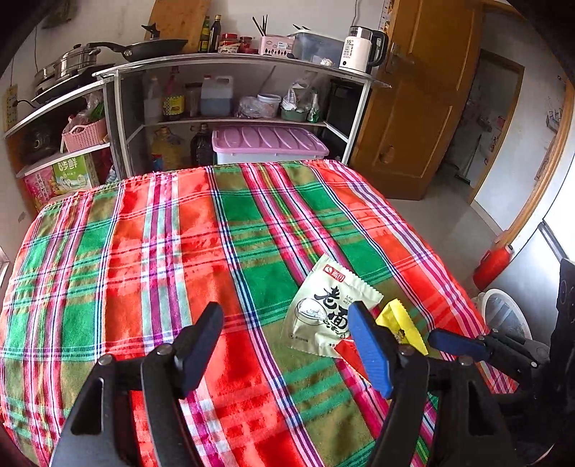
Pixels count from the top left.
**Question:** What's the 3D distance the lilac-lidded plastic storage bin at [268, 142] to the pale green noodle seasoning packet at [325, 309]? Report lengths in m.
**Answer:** 0.931

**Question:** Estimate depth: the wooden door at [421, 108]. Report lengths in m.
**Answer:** 0.909

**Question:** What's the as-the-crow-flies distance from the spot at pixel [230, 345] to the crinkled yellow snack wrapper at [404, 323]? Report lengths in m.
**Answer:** 0.128

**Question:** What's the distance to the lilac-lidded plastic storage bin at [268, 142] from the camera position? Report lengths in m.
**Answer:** 0.922

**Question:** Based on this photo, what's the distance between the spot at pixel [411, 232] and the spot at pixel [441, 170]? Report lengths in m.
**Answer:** 2.964

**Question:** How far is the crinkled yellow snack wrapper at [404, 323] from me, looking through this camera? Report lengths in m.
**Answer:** 0.138

